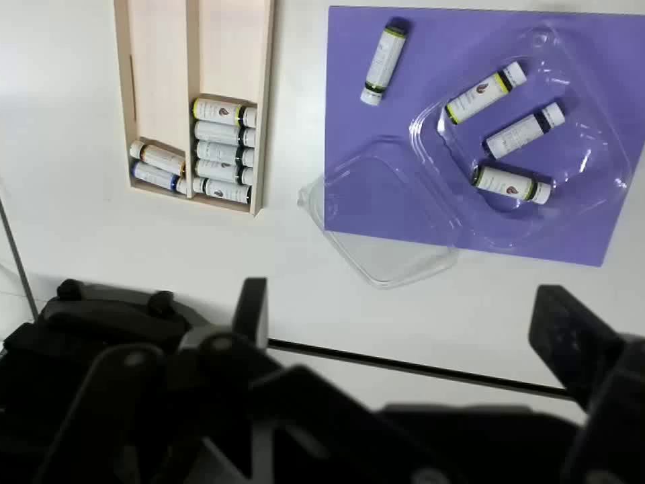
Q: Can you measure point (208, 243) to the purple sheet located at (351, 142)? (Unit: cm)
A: 25.4
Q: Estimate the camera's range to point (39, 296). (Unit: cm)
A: 82.0
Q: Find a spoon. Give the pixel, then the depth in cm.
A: Spoon not visible
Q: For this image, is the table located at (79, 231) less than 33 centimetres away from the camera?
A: No
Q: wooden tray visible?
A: Yes
